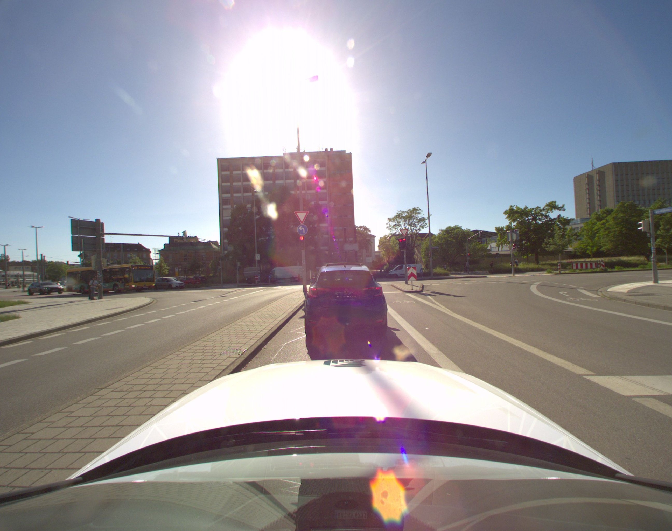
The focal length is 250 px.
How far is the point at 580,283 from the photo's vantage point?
546 inches

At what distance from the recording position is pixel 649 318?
6438 millimetres

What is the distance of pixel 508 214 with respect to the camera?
47.0 meters

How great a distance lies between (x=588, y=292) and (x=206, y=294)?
72.3 ft

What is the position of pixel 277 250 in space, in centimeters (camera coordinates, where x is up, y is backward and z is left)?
(275, -5145, 1286)

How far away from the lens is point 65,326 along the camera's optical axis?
794cm

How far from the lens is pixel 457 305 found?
9004mm

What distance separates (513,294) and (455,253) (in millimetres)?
42610

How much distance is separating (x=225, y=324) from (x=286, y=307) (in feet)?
7.24

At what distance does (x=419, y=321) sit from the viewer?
6.77 metres

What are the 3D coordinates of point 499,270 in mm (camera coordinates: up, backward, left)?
(-891, -37030, -23463)

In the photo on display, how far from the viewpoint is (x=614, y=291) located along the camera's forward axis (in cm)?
1075

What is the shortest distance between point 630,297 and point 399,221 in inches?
2462

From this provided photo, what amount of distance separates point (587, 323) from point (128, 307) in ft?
57.4

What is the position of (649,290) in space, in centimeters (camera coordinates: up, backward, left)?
(-108, -1032, -1268)

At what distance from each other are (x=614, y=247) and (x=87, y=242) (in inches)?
3004

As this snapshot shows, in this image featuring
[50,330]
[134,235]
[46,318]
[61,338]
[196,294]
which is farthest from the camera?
[134,235]

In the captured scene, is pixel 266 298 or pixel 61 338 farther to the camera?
pixel 266 298

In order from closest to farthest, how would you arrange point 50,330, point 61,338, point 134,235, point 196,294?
point 61,338
point 50,330
point 196,294
point 134,235

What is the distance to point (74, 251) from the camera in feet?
61.0

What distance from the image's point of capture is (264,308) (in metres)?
8.58

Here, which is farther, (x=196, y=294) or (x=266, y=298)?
(x=196, y=294)
